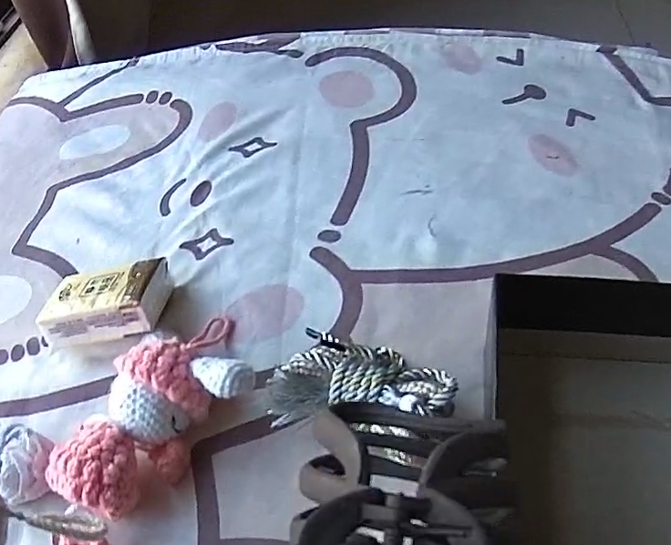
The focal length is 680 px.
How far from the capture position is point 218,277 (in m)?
0.43

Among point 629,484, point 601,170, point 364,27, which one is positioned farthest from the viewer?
point 364,27

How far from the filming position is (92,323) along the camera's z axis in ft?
1.26

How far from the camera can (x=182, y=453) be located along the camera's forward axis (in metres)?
0.34

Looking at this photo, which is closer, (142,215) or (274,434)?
(274,434)

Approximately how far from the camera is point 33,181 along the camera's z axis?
0.54 m

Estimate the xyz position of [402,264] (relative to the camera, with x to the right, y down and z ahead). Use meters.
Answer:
(0.041, -0.005, 0.417)

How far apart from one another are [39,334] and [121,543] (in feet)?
0.55

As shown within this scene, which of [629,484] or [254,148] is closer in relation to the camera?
[629,484]

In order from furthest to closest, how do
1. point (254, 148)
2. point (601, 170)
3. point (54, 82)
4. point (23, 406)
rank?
1. point (54, 82)
2. point (254, 148)
3. point (601, 170)
4. point (23, 406)

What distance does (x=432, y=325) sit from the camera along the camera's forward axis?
385 millimetres

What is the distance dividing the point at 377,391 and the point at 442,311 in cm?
8.5

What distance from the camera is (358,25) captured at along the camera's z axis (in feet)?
3.13

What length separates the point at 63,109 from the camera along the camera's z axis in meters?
0.60

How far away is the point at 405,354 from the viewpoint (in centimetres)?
37.5

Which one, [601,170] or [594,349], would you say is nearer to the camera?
[594,349]

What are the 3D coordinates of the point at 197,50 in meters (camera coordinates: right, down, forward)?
(-0.131, -0.213, 0.611)

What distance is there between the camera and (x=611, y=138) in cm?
47.9

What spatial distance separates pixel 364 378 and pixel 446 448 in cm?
18.5

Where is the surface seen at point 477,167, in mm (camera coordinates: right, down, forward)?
(98, -76, 468)

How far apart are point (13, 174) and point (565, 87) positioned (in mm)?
474

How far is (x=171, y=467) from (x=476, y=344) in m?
0.18

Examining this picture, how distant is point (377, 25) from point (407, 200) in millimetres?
587
